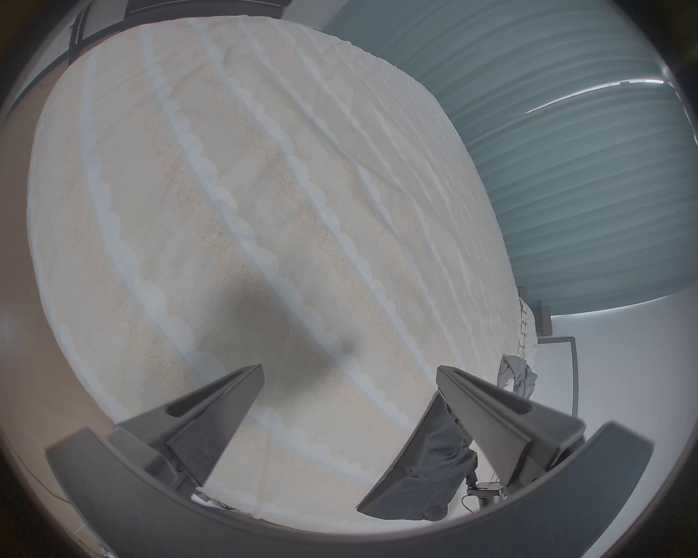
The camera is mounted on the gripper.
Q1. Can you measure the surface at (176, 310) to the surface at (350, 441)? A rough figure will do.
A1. roughly 18 cm

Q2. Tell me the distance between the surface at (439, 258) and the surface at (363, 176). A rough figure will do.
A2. Around 19 cm, point to point.

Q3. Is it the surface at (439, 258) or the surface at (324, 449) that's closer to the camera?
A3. Should be the surface at (324, 449).

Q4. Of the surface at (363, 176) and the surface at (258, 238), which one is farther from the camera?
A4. The more distant is the surface at (363, 176).

